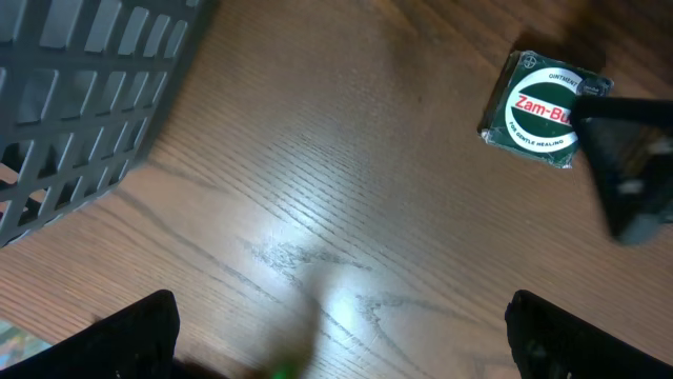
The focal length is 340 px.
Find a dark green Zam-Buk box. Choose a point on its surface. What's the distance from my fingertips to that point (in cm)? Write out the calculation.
Where the fingertips would meet: pixel (335, 311), depth ≈ 9.5 cm
Dark green Zam-Buk box: pixel (527, 126), depth ≈ 23.3 cm
Ahead = object depth − fingertip depth = 23.3 − 9.5 = 13.8 cm
Right of the fingertips ≈ 13.0 cm
Down from the fingertips ≈ -7.7 cm
Straight-line distance = √(ahead² + right² + down²) = √(13.8² + 13.0² + (-7.7)²) = 20.5 cm
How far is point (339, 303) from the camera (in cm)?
31.8
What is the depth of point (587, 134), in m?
0.177
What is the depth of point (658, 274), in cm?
27.0
